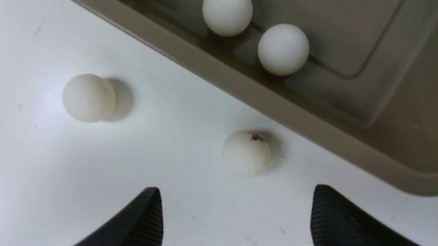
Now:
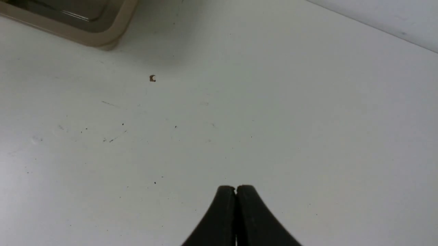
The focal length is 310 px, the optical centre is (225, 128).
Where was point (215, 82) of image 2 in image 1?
out of view
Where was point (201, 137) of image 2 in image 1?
out of view
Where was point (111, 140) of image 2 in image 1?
out of view
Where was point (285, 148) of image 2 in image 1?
out of view
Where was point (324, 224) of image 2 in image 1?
out of view
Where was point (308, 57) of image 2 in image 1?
out of view
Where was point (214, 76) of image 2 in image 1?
out of view
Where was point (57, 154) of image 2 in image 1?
out of view
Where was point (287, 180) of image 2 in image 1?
out of view
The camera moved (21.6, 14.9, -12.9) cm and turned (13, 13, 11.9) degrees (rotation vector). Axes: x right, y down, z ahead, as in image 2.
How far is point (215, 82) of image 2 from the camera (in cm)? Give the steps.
In image 1: out of view, so can't triangulate
Estimated depth ≈ 43.2 cm
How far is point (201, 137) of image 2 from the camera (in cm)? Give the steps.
In image 1: out of view, so can't triangulate
Estimated depth ≈ 41.3 cm
